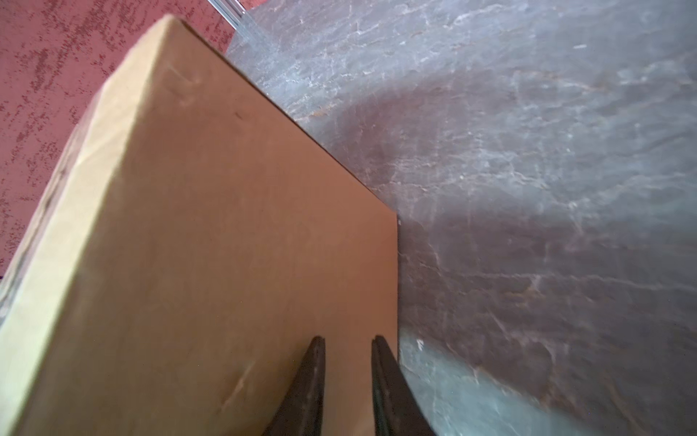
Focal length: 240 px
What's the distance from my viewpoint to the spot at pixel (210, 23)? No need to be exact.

about 56 cm

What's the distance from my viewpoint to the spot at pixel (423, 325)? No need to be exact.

about 16 cm

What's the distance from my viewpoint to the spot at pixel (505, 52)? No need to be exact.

about 19 cm

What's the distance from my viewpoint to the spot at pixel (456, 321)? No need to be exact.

about 15 cm

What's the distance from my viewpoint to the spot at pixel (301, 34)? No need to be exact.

about 37 cm

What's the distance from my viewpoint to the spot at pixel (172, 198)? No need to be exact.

about 7 cm

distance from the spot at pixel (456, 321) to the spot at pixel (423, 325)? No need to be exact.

about 2 cm

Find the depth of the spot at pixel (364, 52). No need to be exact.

about 28 cm

